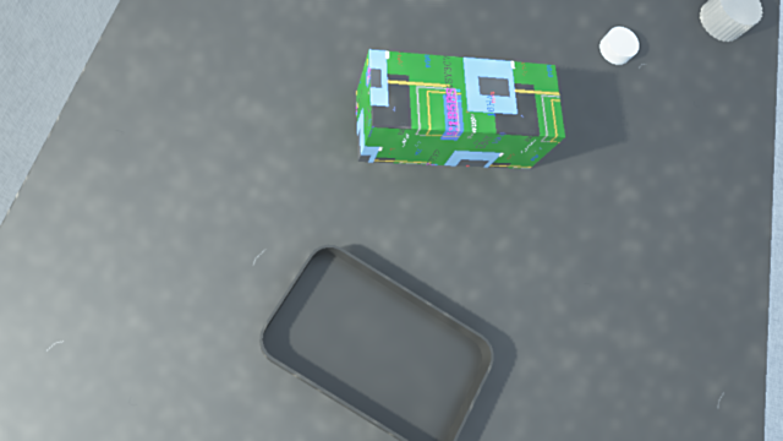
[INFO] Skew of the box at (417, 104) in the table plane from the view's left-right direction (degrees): 2 degrees
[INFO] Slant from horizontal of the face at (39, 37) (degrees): 90 degrees
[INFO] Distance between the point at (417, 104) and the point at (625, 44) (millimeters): 217 millimetres
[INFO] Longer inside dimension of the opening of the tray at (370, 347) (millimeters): 131 millimetres
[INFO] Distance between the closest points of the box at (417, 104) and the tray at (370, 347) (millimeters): 68 millimetres
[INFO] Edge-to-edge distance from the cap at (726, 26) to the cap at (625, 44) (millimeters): 84 millimetres
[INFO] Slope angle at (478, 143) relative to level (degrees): 90 degrees
